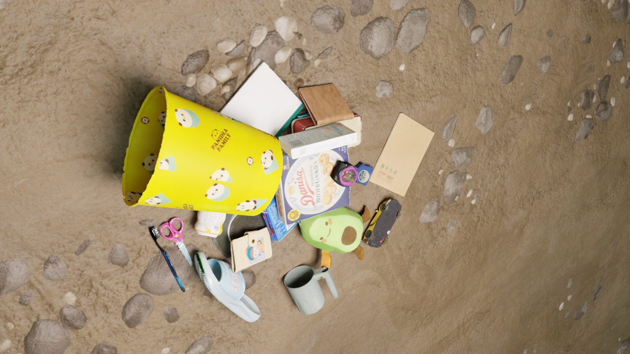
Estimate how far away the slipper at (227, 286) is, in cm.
108.0
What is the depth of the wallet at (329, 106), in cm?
107.0
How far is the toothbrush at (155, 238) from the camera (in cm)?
103.3
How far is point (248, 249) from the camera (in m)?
1.065
